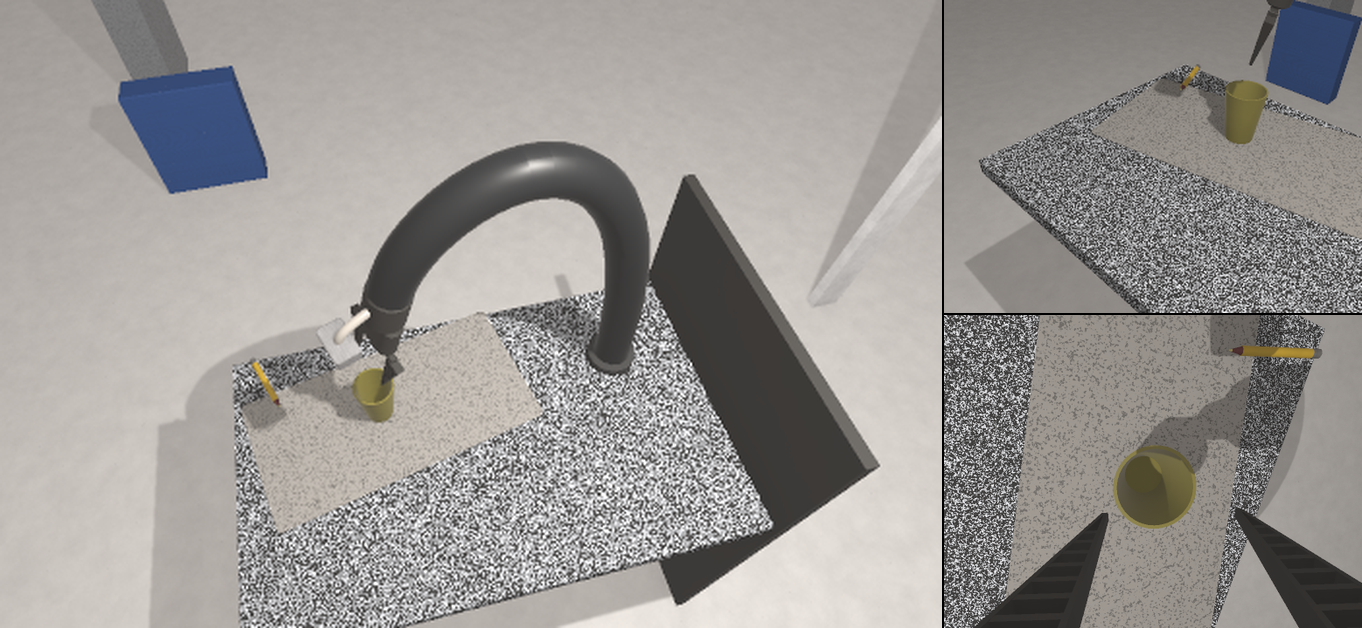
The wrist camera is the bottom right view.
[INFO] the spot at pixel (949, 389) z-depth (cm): 26.1
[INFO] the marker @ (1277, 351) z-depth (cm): 29.9
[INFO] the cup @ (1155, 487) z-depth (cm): 30.3
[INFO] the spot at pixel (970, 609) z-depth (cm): 29.1
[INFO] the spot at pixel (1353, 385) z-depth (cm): 104.1
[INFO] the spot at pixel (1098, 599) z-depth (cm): 31.2
